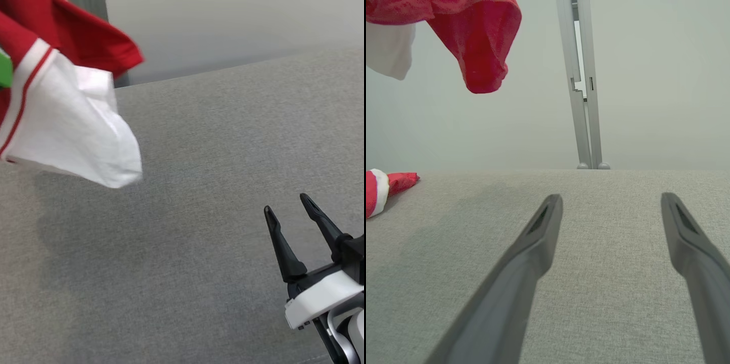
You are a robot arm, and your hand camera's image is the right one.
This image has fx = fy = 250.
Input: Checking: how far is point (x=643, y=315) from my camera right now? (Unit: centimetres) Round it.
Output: 20 centimetres
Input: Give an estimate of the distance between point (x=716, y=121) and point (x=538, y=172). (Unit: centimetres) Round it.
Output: 51 centimetres
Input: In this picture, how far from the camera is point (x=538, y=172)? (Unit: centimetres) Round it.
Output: 50 centimetres
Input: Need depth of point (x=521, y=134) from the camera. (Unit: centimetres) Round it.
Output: 84 centimetres
